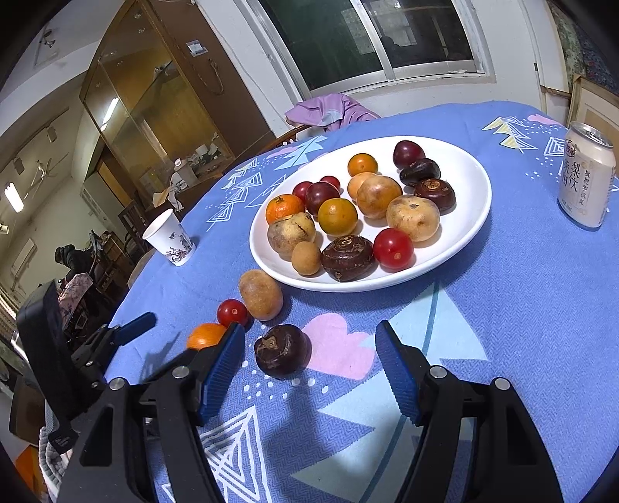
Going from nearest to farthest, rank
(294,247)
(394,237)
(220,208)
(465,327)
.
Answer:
1. (465,327)
2. (394,237)
3. (294,247)
4. (220,208)

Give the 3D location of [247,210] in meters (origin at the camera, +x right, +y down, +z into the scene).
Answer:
(-0.111, -0.093, 0.399)

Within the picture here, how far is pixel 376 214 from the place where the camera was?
0.208 m

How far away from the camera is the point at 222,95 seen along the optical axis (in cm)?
98.7

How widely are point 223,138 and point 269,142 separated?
0.358 meters

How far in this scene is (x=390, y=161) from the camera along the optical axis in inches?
11.30

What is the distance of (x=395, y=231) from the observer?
0.543ft

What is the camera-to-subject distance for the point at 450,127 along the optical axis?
0.314 m

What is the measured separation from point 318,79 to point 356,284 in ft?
4.993

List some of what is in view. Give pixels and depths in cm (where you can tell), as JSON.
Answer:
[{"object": "drink can", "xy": [586, 178]}, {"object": "dark brown fruit", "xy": [282, 356], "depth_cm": 15.3}, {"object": "white oval plate", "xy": [460, 170], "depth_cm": 20.4}]

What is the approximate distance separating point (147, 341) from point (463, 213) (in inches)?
16.22

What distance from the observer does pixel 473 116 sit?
311 millimetres

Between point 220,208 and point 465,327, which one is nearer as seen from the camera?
point 465,327

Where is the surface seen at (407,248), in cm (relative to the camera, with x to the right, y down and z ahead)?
(6.9, -1.1, 16.0)

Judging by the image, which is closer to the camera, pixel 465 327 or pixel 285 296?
pixel 465 327

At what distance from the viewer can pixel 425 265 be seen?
13.5 cm

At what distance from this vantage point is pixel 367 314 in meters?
0.172

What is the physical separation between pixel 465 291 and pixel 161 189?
2059 mm
